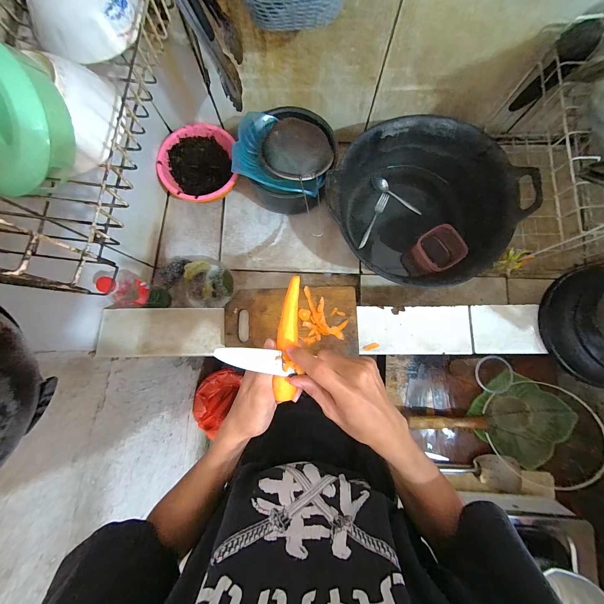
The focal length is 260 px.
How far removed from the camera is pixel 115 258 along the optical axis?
1.838 feet

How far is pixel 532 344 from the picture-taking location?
0.542 m

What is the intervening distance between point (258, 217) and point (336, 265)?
267 mm

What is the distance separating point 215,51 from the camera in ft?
1.312

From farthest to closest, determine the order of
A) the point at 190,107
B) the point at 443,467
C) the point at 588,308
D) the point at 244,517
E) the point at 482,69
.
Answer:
the point at 443,467, the point at 190,107, the point at 482,69, the point at 588,308, the point at 244,517

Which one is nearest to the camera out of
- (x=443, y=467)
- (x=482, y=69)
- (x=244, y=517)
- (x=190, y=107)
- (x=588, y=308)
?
(x=244, y=517)

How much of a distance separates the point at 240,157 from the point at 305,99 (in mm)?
230

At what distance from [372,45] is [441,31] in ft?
0.417

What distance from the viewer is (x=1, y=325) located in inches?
10.73

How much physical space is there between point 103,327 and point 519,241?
1.039 meters

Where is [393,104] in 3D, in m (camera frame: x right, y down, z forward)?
(0.224, -0.487, 0.634)

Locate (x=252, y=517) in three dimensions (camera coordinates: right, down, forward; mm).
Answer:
(-51, 222, 265)

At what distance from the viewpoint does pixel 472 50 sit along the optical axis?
0.519m

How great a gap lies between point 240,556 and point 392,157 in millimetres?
798

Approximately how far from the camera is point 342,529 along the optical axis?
0.268 metres

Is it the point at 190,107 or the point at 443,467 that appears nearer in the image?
the point at 190,107

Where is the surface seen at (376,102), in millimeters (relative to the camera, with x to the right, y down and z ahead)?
(183, -490, 633)

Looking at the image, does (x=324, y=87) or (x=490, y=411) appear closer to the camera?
(x=324, y=87)

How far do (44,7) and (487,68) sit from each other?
76.8 centimetres

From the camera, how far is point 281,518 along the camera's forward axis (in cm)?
27.9

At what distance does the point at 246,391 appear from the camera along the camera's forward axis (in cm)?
27.0

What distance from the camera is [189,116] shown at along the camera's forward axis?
0.681 m

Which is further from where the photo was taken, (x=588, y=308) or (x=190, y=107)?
(x=190, y=107)
